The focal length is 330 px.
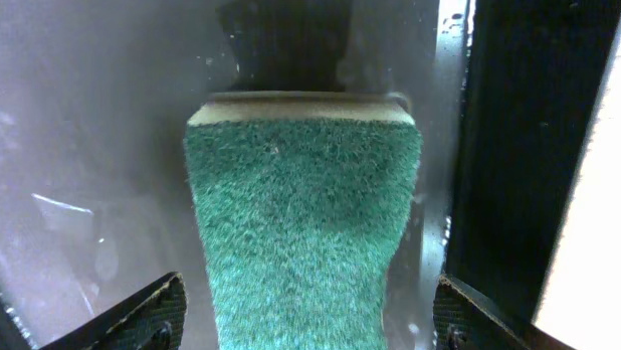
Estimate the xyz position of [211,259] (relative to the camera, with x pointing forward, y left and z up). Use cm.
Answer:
(8.7, 2.7, -2.3)

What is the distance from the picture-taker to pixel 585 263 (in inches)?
5.26

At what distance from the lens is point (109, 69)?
0.305 feet

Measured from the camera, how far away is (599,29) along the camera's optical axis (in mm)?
60

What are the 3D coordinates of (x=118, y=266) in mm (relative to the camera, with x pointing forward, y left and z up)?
(122, 73, -34)

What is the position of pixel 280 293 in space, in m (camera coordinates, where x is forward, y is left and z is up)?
(0.094, 0.008, -0.034)

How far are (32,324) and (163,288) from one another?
3.76 inches

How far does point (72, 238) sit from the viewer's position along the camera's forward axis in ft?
0.381

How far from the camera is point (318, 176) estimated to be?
7.9cm

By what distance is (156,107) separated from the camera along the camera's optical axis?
98 millimetres

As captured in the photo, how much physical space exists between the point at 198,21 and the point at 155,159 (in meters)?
0.045

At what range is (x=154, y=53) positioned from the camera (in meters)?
0.092

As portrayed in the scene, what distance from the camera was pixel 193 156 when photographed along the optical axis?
7.5 cm

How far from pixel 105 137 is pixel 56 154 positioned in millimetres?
17

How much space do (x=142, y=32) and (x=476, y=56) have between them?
0.095 meters

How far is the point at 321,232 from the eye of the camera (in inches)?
3.36

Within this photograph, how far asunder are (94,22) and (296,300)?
3.78 inches

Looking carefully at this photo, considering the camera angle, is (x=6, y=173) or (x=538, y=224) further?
(x=6, y=173)

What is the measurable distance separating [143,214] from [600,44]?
130 mm

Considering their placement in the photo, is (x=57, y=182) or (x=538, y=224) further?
(x=57, y=182)
